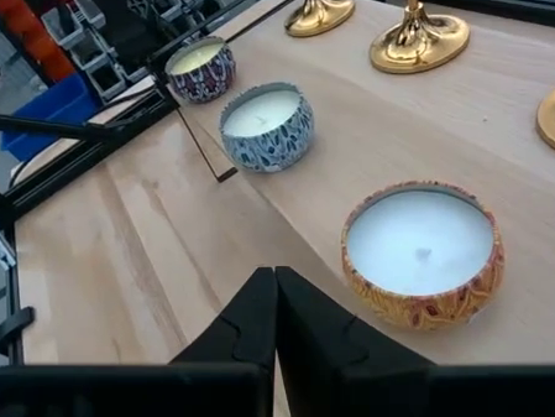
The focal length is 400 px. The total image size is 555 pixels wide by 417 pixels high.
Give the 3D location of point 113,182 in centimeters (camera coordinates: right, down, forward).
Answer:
(-25.8, -4.1, 60.4)

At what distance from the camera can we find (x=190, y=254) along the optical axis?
0.455 meters

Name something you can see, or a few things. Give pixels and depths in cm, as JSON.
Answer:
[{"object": "orange-patterned candle", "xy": [423, 251], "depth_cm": 16.5}]

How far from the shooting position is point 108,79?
215.8 cm

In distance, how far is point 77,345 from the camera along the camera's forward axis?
0.420m

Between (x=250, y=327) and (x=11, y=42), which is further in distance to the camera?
(x=11, y=42)

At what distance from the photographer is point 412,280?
15.9 centimetres

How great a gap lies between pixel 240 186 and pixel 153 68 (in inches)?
11.06

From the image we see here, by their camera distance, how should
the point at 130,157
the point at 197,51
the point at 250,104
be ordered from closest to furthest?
1. the point at 250,104
2. the point at 197,51
3. the point at 130,157

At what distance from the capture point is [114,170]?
2.056 ft

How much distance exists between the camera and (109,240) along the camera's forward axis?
51.9 centimetres

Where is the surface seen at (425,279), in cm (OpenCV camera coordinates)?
(5.5, 2.6, 15.6)

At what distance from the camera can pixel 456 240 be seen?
0.159 meters

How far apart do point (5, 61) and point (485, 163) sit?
283.1cm

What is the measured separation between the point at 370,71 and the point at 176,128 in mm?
408

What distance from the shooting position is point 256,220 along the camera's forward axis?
0.455 meters

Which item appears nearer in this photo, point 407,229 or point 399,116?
point 407,229

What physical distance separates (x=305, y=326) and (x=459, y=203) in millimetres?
119
